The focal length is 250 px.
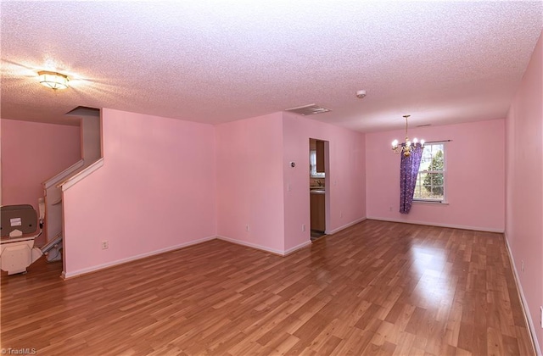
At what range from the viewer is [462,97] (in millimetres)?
3500

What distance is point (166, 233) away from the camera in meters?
4.53

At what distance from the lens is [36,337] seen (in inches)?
85.8

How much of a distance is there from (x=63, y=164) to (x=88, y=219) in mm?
2342

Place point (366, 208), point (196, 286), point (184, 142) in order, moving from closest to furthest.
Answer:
1. point (196, 286)
2. point (184, 142)
3. point (366, 208)

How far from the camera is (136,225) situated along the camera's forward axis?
4156 mm

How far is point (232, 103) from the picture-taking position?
3615mm

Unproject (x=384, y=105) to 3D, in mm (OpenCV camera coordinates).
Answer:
(1727, -1106, 3854)

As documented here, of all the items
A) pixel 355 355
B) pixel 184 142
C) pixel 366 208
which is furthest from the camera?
pixel 366 208

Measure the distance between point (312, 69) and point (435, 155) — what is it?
5091mm

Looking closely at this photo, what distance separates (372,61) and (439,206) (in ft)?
16.8

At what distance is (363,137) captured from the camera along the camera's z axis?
6.94m

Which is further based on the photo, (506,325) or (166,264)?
(166,264)

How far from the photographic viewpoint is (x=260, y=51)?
2.04m

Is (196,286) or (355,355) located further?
(196,286)

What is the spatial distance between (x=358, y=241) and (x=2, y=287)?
5.38 m

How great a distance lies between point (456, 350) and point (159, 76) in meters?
3.53

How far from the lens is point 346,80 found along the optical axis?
9.05 ft

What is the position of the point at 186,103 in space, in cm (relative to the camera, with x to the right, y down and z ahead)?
(-121, -105, 359)

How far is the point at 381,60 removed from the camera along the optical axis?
2238 mm

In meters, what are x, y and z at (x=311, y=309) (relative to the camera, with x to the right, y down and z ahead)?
(0.41, 1.34, 2.57)

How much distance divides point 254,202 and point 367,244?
7.45 feet

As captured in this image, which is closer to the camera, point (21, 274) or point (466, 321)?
point (466, 321)
